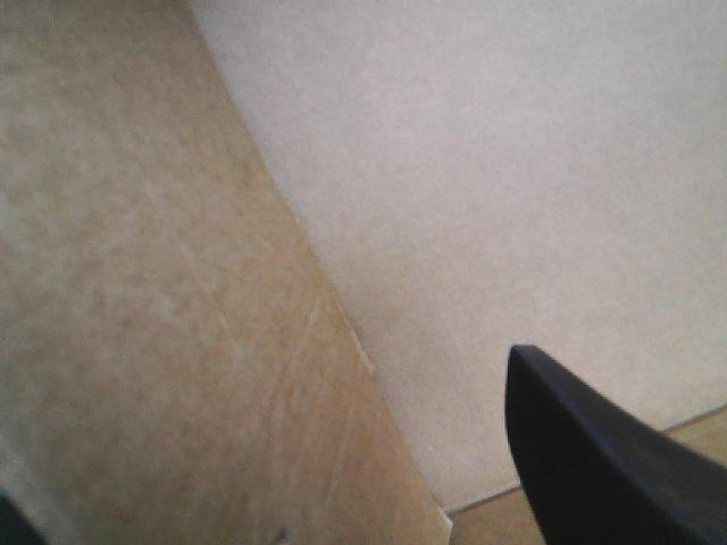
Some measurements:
### How far away from the viewer does point (x=654, y=195) sit? Roughly is fine.
174 mm.

### How far away from the viewer does point (x=651, y=116) sit? Roughly is fine.
168 mm.

### How far away from the viewer does point (x=712, y=489) sit? Roughly is fine.
67 mm.

### How far away from the viewer does point (x=627, y=424) sit? Roughly is fine.
85 mm.

